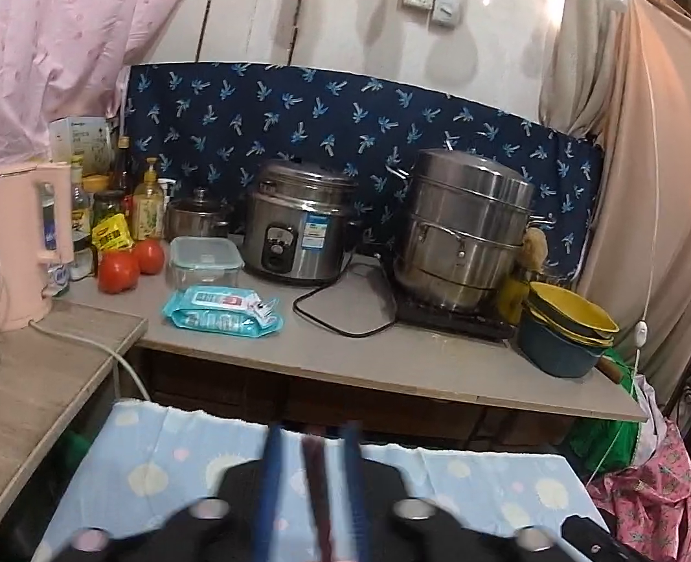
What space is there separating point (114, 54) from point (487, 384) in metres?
1.162

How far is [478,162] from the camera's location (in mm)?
736

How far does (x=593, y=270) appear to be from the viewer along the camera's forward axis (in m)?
1.039

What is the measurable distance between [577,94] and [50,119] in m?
1.477

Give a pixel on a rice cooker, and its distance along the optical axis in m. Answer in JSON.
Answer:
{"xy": [298, 226], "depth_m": 0.827}

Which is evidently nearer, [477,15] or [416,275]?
[416,275]

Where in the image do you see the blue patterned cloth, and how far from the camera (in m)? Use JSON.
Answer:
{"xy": [156, 466], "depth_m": 0.358}

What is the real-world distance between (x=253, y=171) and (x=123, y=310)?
1.967 ft

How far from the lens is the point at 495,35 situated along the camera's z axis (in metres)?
1.042

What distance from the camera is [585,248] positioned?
104.7 cm

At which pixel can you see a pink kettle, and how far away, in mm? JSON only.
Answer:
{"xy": [17, 245], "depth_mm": 424}

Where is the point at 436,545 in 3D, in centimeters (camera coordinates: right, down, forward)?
(1.8, 4.7, 6.0)

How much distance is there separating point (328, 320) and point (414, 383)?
0.221 metres

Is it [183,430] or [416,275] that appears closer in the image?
[183,430]

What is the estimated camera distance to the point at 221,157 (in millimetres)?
1068

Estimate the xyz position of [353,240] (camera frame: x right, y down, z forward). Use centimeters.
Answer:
(2.4, -12.2, 118.5)

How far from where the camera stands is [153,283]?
29.58 inches

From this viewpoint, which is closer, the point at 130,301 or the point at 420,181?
the point at 130,301

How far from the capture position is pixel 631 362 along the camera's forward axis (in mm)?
1127

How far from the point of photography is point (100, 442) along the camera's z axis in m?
0.365
